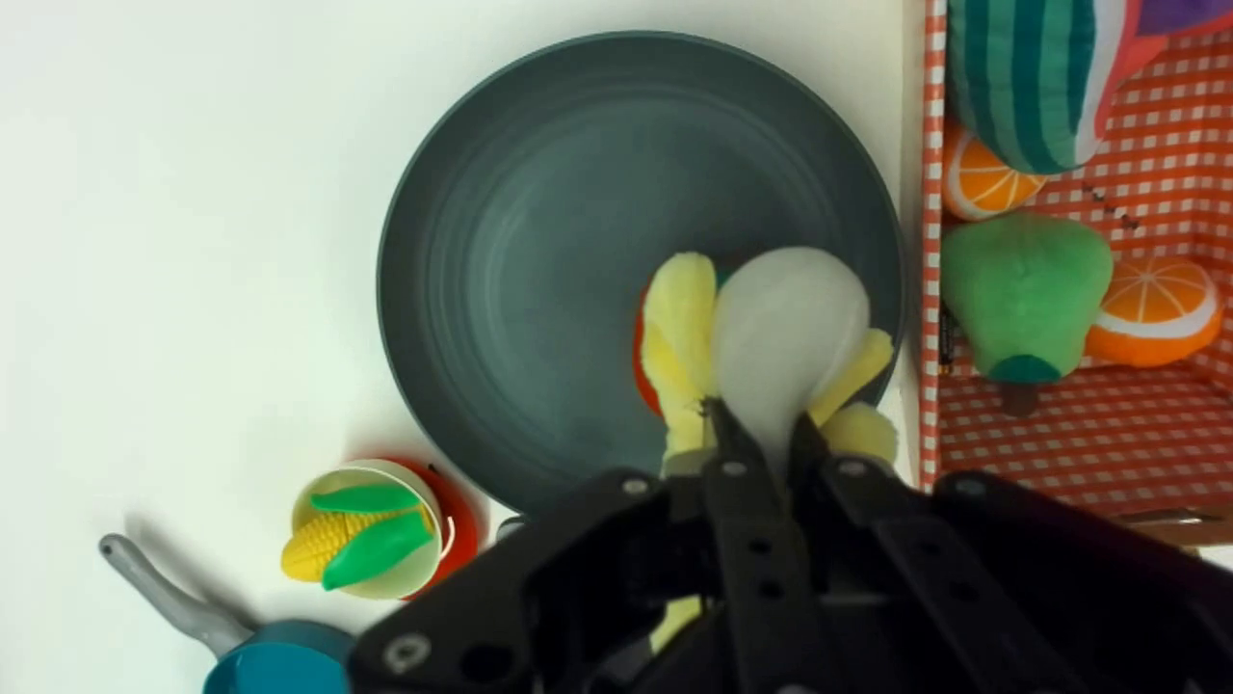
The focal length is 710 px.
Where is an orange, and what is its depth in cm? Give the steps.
Position in the image: (1162, 306)
Edge pixels: (1154, 257), (1154, 365)
Size in pixels = 365 - 257 = 108 px
Real size ≈ 4.9 cm
Depth = focal length · real size / size in pixels = 710 · 4.9 / 108 = 32.2 cm
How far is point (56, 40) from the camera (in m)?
0.343
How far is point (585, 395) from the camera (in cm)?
38.6
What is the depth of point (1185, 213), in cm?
34.2
